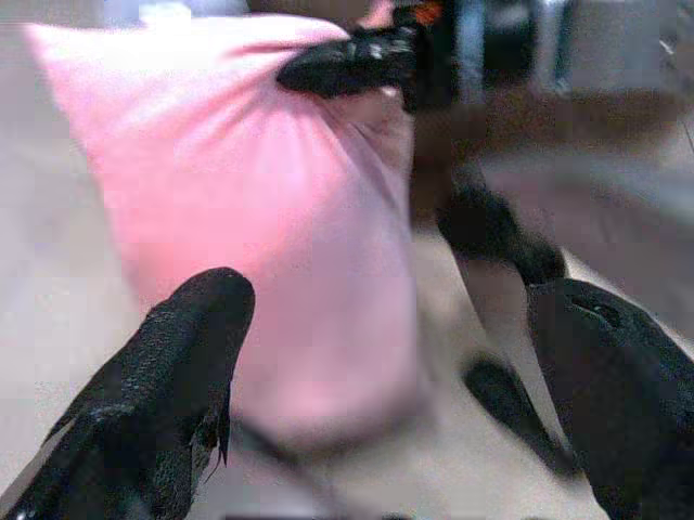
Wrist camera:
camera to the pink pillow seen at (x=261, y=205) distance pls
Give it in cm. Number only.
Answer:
31.0
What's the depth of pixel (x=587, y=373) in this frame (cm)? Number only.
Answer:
8.0
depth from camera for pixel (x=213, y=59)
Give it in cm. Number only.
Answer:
26.5
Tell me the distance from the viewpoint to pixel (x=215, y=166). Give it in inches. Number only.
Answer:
11.6
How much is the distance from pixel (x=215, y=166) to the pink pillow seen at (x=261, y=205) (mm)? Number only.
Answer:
40
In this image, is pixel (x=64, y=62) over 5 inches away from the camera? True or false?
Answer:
true
